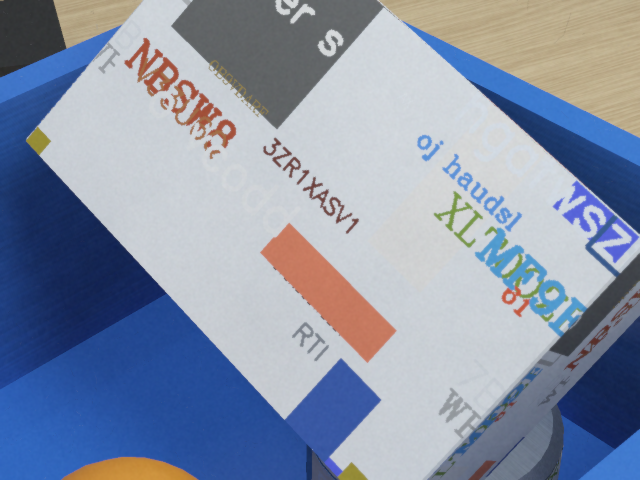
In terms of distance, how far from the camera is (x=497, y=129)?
41.9 centimetres

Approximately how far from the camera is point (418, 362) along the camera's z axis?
1.372 ft

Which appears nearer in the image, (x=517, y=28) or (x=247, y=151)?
(x=247, y=151)

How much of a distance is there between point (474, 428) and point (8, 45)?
1.248 feet

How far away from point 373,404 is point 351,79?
93mm

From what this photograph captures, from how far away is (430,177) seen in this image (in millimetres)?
424

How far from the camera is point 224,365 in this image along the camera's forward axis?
0.574 meters

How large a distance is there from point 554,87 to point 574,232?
0.342 m

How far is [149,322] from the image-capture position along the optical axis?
0.592m

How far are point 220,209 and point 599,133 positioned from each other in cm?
12.9

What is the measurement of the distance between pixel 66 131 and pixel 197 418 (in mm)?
132

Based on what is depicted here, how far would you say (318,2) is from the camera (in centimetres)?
44.4

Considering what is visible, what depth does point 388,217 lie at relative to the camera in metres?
0.427

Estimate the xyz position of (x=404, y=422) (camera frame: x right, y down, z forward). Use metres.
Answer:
(0.023, 0.050, 0.417)

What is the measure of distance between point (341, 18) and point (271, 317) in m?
0.088

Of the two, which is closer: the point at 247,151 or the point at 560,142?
the point at 247,151

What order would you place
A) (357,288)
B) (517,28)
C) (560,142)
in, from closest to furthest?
(357,288)
(560,142)
(517,28)

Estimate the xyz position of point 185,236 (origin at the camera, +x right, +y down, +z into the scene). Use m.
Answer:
(-0.039, -0.001, 0.449)

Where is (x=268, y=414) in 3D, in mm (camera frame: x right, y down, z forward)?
(-19, 63, 553)

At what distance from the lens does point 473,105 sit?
1.387 ft

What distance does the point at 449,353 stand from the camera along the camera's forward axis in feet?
1.363

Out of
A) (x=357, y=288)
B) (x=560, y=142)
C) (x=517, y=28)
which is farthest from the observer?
(x=517, y=28)
